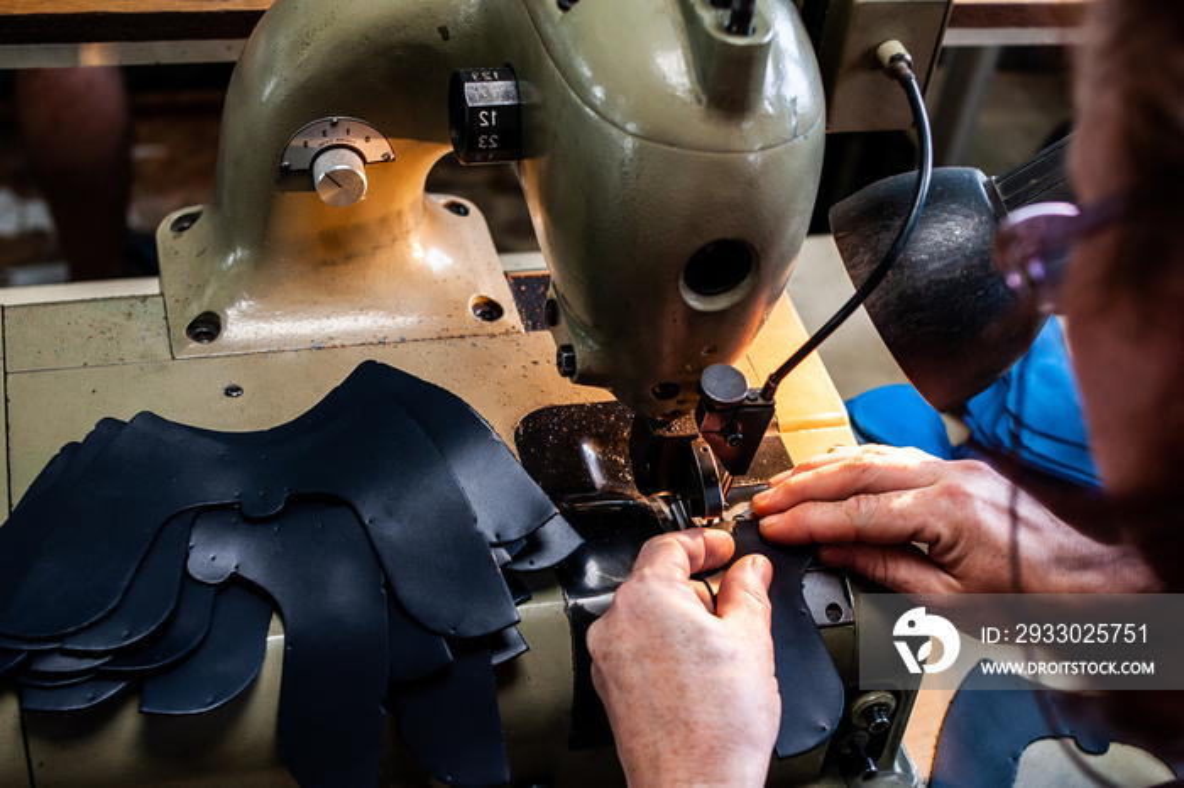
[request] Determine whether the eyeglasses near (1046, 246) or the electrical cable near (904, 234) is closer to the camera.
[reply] the eyeglasses
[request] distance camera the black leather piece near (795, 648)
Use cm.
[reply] around 76.4 centimeters
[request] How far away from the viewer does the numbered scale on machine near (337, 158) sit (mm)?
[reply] around 819 millimeters
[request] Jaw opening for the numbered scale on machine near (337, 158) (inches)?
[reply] around 2.1 inches
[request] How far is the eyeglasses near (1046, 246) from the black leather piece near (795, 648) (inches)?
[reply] around 9.1 inches
